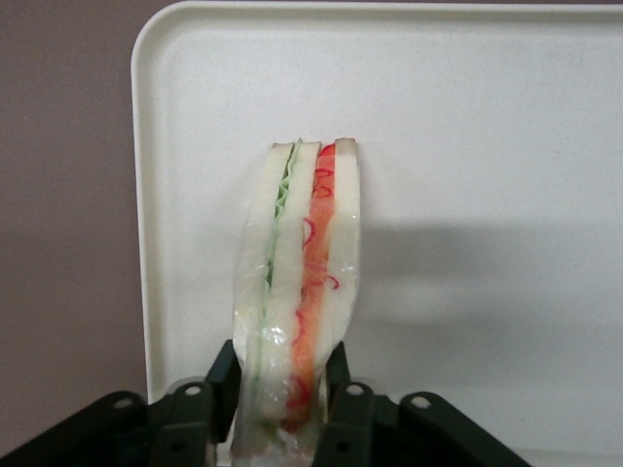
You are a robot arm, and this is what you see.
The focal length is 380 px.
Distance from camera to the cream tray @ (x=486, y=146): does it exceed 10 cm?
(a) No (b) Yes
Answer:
b
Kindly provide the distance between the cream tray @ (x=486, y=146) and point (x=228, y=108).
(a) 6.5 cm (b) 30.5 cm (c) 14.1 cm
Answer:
c
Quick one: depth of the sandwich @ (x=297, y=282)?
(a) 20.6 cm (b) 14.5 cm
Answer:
b
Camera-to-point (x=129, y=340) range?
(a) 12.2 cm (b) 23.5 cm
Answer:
b
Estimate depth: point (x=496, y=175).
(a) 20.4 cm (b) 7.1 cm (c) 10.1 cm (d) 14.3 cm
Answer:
a
